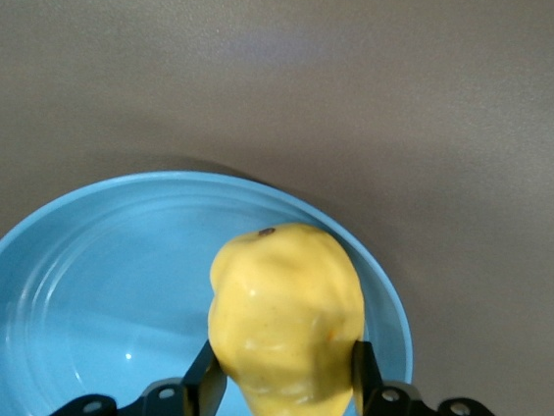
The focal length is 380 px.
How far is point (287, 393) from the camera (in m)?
0.134
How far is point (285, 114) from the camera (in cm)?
16.1
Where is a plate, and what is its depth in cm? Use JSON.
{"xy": [98, 280], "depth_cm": 17.1}
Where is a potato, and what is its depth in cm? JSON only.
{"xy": [283, 318], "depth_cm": 12.9}
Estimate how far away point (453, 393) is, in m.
0.215
